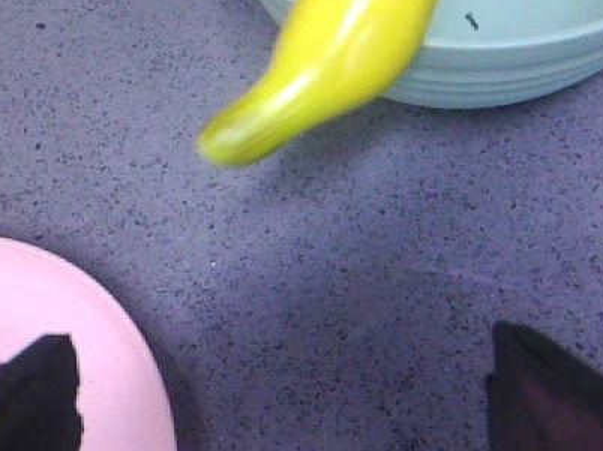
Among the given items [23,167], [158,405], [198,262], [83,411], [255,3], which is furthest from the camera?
[255,3]

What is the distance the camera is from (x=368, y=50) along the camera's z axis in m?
0.203

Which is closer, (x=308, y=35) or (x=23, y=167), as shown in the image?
(x=308, y=35)

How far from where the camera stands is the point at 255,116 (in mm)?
205

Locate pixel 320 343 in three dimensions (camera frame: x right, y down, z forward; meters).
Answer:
(0.007, 0.045, 0.284)

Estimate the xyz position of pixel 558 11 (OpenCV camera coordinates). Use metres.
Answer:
(0.110, -0.092, 0.321)

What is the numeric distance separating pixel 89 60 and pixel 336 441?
209 millimetres

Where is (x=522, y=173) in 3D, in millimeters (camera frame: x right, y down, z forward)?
(90, -22, 305)

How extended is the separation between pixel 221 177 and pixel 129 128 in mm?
51

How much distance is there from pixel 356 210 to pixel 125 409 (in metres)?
0.119

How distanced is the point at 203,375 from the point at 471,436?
0.330ft

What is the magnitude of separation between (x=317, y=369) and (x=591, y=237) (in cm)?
11.8

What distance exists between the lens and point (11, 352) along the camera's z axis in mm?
288

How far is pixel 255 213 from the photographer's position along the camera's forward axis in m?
0.308

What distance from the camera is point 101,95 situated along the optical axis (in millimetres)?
340

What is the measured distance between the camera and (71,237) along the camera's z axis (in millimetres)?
312

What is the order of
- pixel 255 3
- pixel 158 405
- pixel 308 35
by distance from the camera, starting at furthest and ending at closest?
1. pixel 255 3
2. pixel 158 405
3. pixel 308 35

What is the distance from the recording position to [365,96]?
21.2cm

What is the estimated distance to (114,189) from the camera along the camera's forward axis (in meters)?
0.319

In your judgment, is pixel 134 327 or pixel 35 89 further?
pixel 35 89

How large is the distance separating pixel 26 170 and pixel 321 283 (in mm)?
144

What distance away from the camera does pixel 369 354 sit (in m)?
0.281
